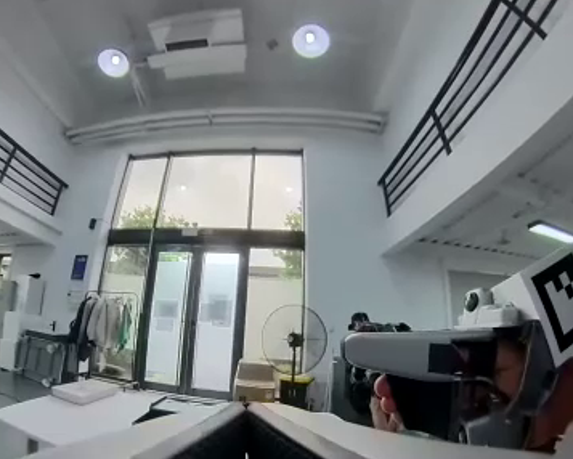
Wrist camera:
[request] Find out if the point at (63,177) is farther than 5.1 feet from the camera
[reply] Yes.
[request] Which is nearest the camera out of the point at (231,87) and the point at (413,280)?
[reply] The point at (413,280).
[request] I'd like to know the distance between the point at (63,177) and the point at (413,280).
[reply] 22.7 feet.
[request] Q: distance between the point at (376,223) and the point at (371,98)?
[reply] 7.7 feet.
